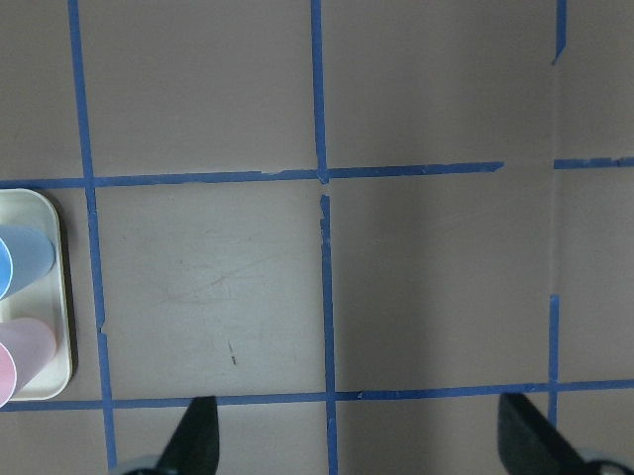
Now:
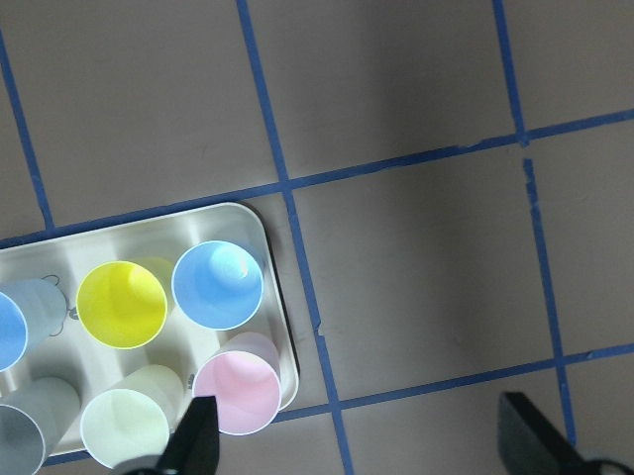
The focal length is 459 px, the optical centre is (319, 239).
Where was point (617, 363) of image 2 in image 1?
[389, 408]
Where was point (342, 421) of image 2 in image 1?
[112, 418]
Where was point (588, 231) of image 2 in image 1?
[375, 275]
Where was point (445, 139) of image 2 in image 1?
[248, 164]
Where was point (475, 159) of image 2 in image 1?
[274, 188]
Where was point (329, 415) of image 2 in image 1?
[100, 411]
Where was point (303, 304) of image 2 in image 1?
[90, 299]
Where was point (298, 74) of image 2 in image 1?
[116, 78]
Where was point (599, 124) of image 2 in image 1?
[397, 175]
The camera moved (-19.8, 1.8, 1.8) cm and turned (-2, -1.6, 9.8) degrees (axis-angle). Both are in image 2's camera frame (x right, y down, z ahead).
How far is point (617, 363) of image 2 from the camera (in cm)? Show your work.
Match in image 1: (389, 408)
Lens distortion: small
Corrected for the turn = (389, 408) rotated by (2, 1.6, -9.8) degrees = (427, 376)
Parallax in x = 427 − 617 = -190 px
Pixels from centre = 427 − 319 = 108 px
Depth = (focal length × move right − pixels from centre × move ahead) / parallax = (459 × (-19.8) − 108 × 1.8) / (-190) = (-9088.2 − 194.4) / (-190) = -9282.6 / (-190) = 48.9 cm
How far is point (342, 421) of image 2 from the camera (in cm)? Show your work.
Match in image 1: (112, 418)
Lens distortion: small
Corrected for the turn = (112, 418) rotated by (2, 1.6, -9.8) degrees = (161, 429)
Parallax in x = 161 − 342 = -181 px
Pixels from centre = 161 − 319 = -158 px
Depth = (focal length × move right − pixels from centre × move ahead) / parallax = (459 × (-19.8) − (-158) × 1.8) / (-181) = (-9088.2 − (-284.4)) / (-181) = -8803.8 / (-181) = 48.6 cm
